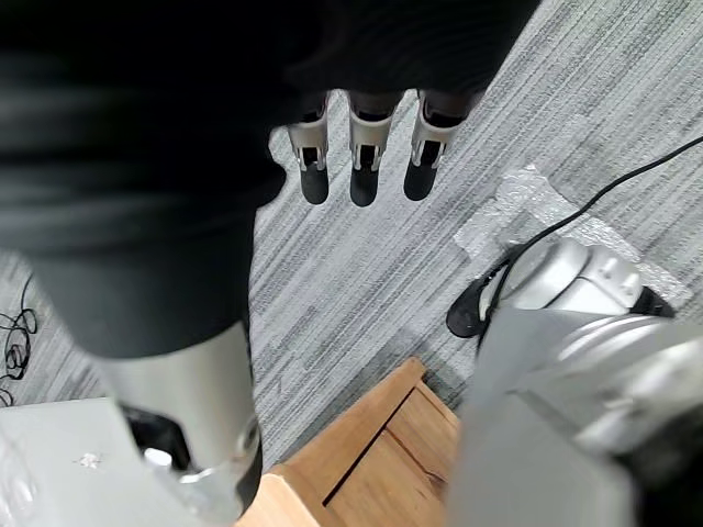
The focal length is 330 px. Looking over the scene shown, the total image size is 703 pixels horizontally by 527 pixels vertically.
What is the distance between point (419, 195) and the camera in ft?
0.565

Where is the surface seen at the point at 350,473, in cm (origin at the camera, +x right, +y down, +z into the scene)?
(0.7, 16.4, 27.6)

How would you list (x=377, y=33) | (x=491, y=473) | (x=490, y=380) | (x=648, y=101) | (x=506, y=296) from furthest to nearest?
(x=648, y=101)
(x=506, y=296)
(x=490, y=380)
(x=491, y=473)
(x=377, y=33)

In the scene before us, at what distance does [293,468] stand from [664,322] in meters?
0.229

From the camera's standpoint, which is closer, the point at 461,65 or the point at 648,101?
the point at 461,65

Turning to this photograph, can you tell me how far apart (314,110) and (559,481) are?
0.499ft

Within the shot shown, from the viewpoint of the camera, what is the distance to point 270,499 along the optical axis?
0.218 metres

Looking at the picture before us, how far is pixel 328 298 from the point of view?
2.339ft

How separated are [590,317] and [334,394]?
1.960 feet

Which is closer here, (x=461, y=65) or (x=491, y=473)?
(x=461, y=65)

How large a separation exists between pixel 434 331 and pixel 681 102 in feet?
1.792

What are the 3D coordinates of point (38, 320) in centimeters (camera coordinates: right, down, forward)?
(-94.7, 13.6, 102.7)

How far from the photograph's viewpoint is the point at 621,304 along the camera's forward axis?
25.9 centimetres

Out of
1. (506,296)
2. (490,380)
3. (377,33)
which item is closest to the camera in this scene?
(377,33)

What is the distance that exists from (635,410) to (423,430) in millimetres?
358

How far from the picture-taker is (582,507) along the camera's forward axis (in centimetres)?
9.7

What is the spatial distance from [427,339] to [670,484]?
0.558 metres

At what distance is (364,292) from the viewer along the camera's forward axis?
0.685 metres

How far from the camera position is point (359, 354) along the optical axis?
0.690m

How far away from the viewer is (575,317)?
0.190 metres

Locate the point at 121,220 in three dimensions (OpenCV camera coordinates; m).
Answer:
(-0.028, -0.007, 0.043)

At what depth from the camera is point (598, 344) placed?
14.3 cm

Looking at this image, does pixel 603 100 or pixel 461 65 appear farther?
pixel 603 100
